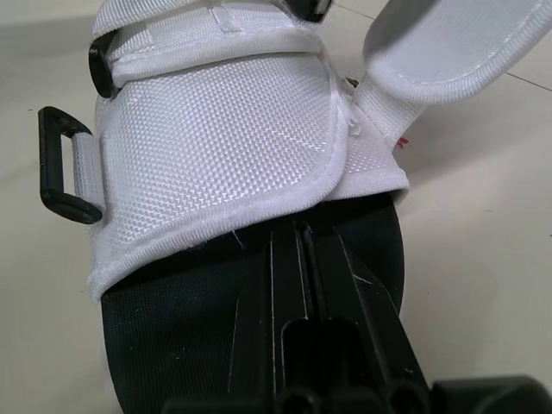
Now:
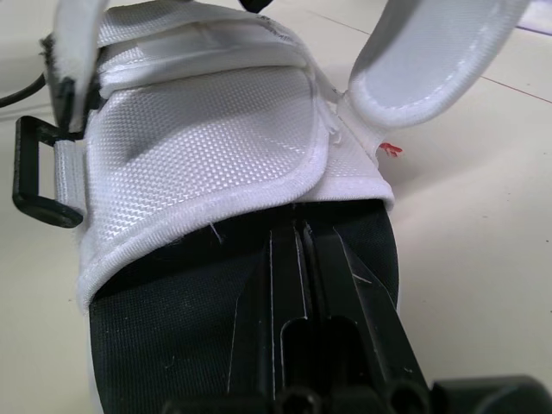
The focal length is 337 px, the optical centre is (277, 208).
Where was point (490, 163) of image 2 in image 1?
[501, 154]
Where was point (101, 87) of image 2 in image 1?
[114, 77]
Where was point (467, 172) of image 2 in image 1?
[478, 162]
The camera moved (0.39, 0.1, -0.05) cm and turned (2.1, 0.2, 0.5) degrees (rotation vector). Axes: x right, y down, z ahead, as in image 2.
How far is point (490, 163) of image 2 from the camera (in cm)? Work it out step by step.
In image 1: (501, 154)
Lens distortion: small
Corrected for the turn = (501, 154) rotated by (-2.1, -0.2, -0.5) degrees = (498, 165)
Parallax in x = 498 - 490 = 8 px, too small to triangulate
Depth by eye: about 17.7 cm
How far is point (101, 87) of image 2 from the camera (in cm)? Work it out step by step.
In image 1: (114, 77)
Lens distortion: small
Corrected for the turn = (114, 77) rotated by (-2.1, -0.2, -0.5) degrees = (114, 92)
Parallax in x = 114 - 101 = 13 px
Pixels from centre = 114 - 277 = -163 px
Depth = (focal length * move right - pixels from centre * move ahead) / parallax = (337 * 0.39 - (-163) * (-0.05)) / 13 = (131.43 - 8.15) / 13 = 123.28 / 13 = 9.5 cm
